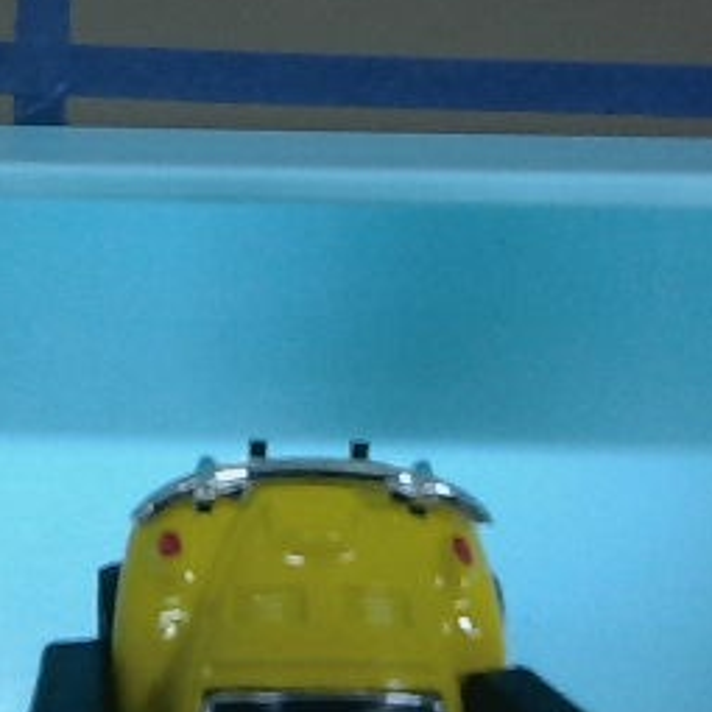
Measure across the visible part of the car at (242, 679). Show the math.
Real size ≈ 3.8 cm
Opposite edges: (113, 673), (458, 690)
Size in pixels = √((458 − 113)² + (690 − 673)²) = 345 px
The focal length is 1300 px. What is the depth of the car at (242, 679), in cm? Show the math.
Depth = focal length × real size ÷ size in pixels = 1300 × 3.8 ÷ 345 = 14.3 cm
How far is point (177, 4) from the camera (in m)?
0.236
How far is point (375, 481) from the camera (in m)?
0.156
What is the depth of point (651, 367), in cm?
25.0
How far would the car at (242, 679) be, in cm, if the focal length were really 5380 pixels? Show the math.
Depth = focal length × real size ÷ size in pixels = 5380 × 3.8 ÷ 345 = 59.3 cm
